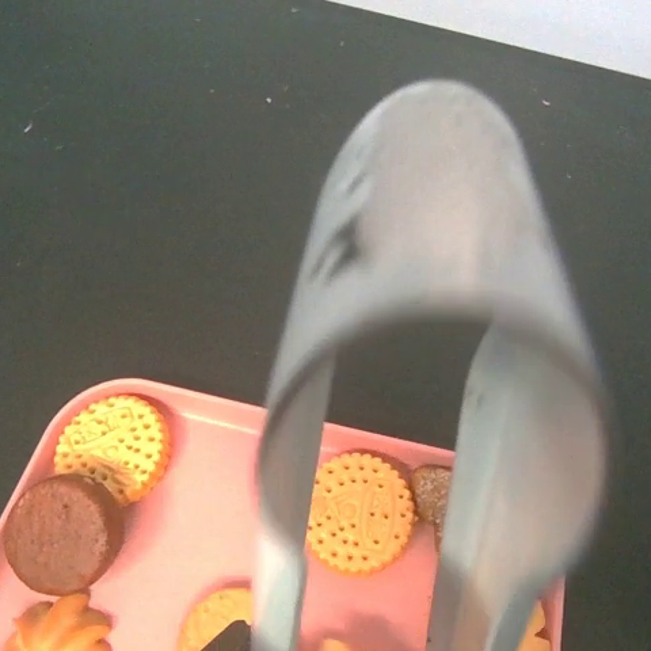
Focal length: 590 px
[request] Suppose the orange cookie at (362, 514) stays put and the dark brown cookie at (67, 518) is blown away from it. Would the dark brown cookie at (67, 518) drift to the right in the photo?
[reply] No.
[request] If a sideways scanning beam hits the dark brown cookie at (67, 518) after the orange cookie at (362, 514), is it travelling toward the right or left?
[reply] Left.
